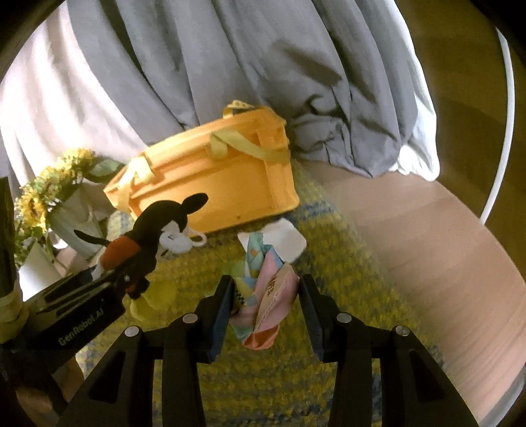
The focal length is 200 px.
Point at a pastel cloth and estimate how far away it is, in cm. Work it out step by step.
Location: (265, 295)
Opposite edges: (235, 284), (293, 302)
Size in pixels = √((293 - 235)² + (302 - 284)²) = 61 px
True size ≈ 3.3 cm
Depth = focal length × true size / size in pixels = 200 × 3.3 / 61 = 10.8 cm
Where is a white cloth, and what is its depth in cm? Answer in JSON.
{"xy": [417, 157], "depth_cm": 32.4}
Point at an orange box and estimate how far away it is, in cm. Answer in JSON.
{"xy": [245, 187], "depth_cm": 28.7}
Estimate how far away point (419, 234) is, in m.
0.233
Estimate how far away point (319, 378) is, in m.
0.139
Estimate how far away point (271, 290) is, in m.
0.100
